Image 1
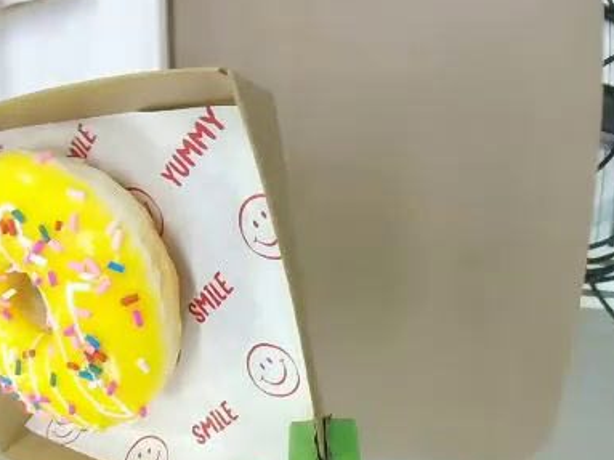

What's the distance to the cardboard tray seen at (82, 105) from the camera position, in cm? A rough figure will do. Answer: 15
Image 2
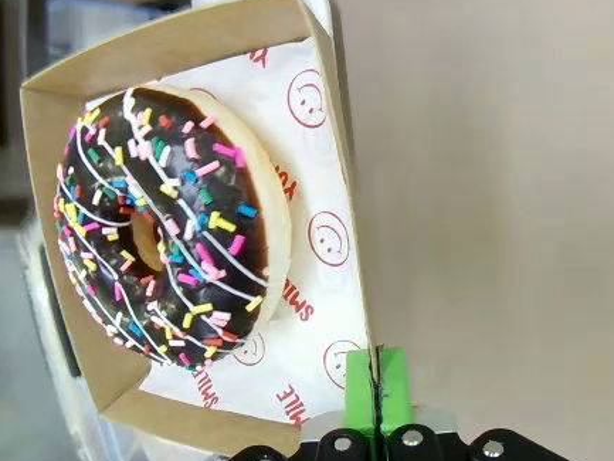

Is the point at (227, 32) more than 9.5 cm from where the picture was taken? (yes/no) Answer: Yes
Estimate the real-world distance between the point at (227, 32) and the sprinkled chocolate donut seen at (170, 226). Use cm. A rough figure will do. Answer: 6
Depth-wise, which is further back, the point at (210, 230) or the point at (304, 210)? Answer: point at (304, 210)
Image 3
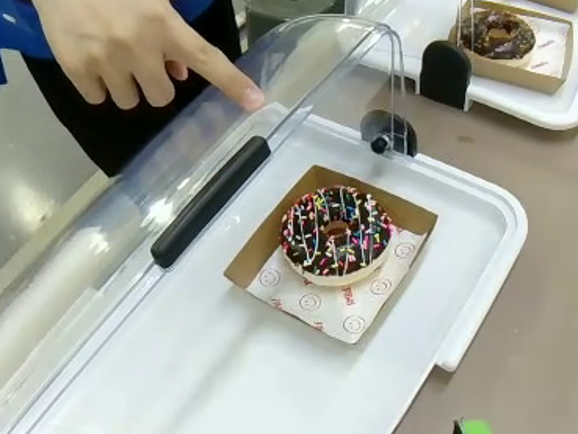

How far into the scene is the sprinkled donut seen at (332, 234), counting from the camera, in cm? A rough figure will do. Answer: 49
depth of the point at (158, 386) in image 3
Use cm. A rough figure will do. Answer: 45
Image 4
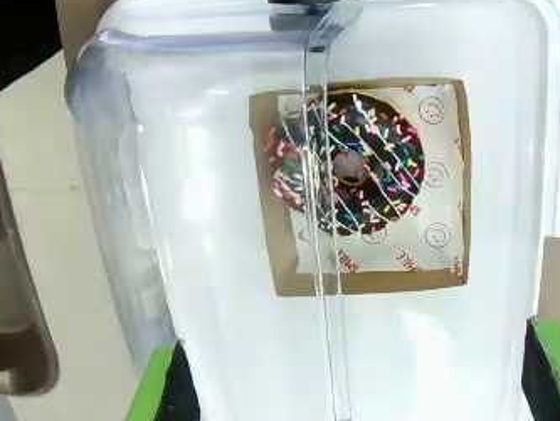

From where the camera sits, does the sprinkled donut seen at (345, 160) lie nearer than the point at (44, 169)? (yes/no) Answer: Yes
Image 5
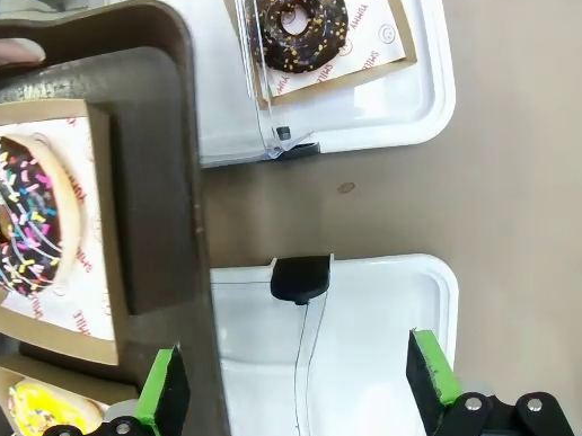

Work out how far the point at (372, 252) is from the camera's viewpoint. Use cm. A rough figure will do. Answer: 41
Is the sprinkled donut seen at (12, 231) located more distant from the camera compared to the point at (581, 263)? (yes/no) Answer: No
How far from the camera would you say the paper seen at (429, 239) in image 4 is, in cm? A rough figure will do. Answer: 41
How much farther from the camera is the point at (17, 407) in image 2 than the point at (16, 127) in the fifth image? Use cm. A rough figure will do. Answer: 241
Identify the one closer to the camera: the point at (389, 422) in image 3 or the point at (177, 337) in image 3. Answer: point at (389, 422) in image 3
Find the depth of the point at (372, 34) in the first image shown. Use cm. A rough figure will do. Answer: 33
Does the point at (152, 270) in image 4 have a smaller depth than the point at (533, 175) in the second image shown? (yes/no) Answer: No
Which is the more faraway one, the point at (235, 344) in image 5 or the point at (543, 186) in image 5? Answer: point at (235, 344) in image 5
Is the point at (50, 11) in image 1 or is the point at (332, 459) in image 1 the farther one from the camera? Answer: point at (50, 11) in image 1
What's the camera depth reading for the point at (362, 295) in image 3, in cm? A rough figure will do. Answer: 47
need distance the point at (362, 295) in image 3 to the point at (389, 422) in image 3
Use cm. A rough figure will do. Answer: 11
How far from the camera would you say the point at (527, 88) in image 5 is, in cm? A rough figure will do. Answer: 34
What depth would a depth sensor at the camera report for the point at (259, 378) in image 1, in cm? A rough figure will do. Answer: 16
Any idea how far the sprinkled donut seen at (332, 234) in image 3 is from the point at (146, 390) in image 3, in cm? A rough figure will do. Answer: 21
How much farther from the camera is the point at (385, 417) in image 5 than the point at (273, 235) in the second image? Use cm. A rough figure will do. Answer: 31
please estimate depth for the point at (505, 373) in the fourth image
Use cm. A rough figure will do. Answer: 46
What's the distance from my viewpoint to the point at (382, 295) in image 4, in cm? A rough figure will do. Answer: 44
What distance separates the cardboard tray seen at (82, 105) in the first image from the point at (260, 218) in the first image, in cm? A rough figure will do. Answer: 6
